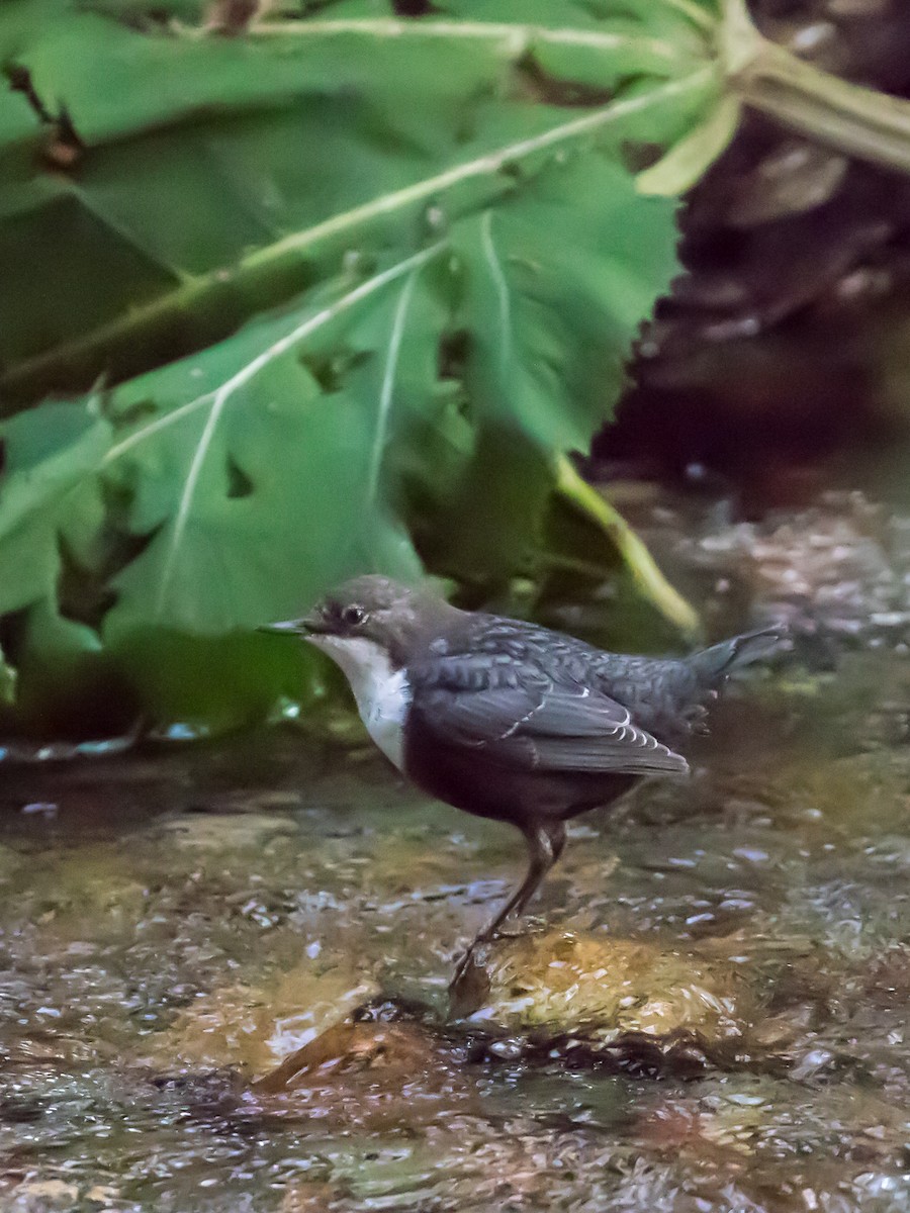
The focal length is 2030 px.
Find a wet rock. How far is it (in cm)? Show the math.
Pixel: (607, 999)
Edges: (461, 982), (750, 1018)
Size in the image = √((750 - 461)² + (1018 - 982)²) = 291 px
Real size ≈ 9.8 cm
Depth = focal length × real size / size in the image = 2030 × 9.8 / 291 = 68.4 cm
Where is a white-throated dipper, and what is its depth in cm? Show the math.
Pixel: (512, 710)
Edges: (265, 630), (687, 764)
Size in the image = √((687 - 265)² + (764 - 630)²) = 443 px
Real size ≈ 15.0 cm
Depth = focal length × real size / size in the image = 2030 × 15.0 / 443 = 68.7 cm
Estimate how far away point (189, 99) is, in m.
0.886
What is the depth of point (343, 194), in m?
0.896
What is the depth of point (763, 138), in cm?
99.5
